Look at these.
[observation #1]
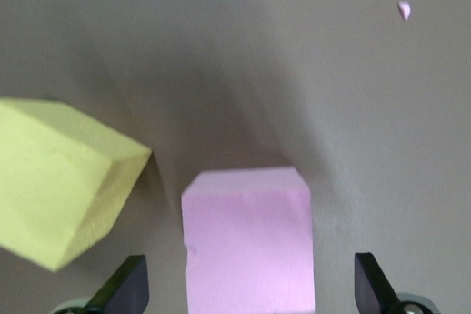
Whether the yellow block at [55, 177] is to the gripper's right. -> no
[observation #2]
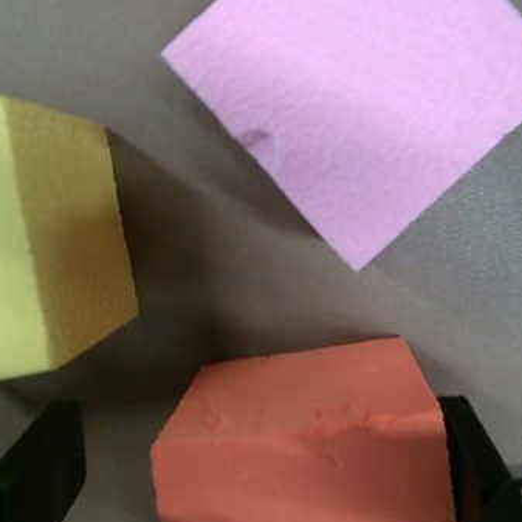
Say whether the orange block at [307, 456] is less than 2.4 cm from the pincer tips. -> no
